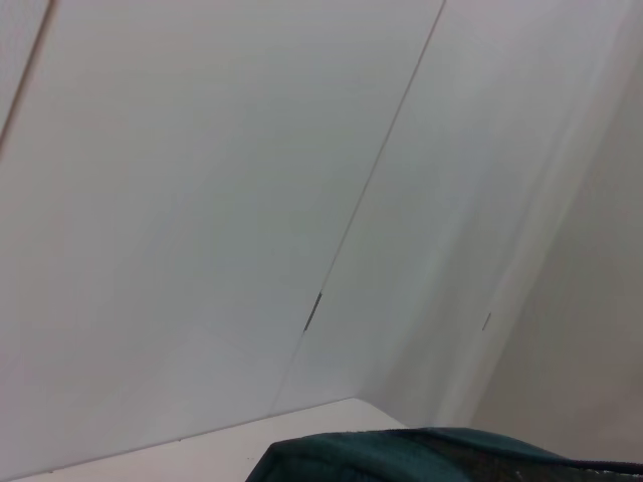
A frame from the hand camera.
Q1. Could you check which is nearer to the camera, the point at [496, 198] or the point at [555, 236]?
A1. the point at [496, 198]

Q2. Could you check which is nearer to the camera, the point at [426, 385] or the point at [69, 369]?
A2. the point at [69, 369]

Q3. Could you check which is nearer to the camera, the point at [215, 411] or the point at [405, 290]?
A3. the point at [215, 411]

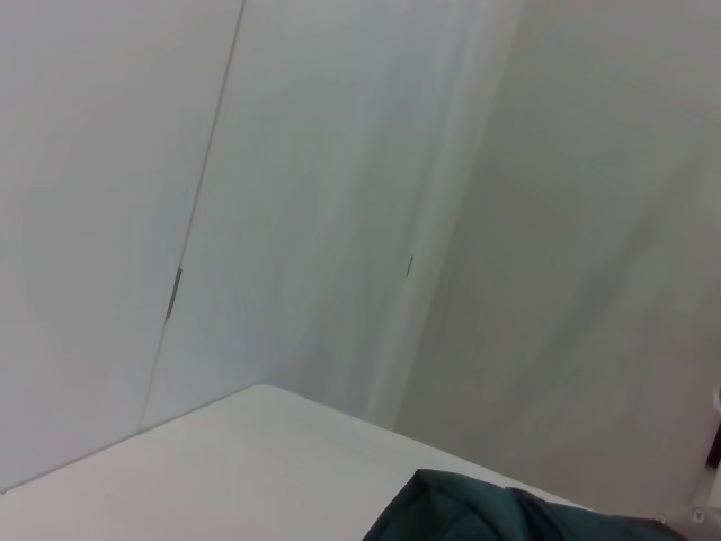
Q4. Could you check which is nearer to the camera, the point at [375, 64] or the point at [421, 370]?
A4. the point at [375, 64]

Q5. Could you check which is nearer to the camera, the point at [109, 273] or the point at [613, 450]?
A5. the point at [109, 273]

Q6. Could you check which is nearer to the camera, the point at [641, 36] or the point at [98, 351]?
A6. the point at [98, 351]

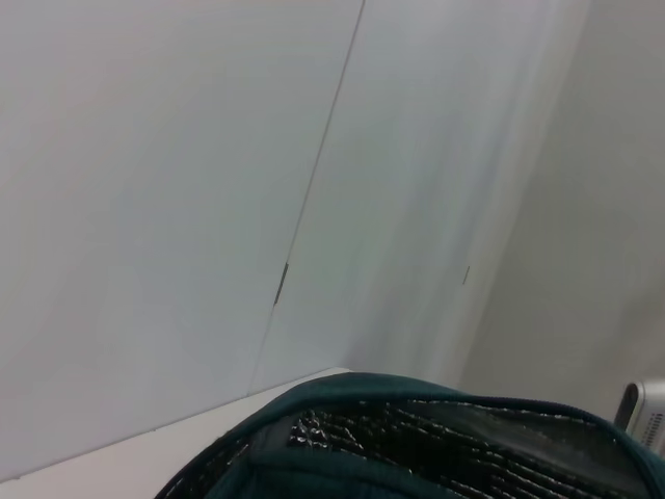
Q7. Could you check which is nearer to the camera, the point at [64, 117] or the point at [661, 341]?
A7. the point at [64, 117]

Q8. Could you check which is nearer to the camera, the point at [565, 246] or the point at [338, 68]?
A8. the point at [338, 68]

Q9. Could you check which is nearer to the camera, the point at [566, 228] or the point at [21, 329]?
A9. the point at [21, 329]

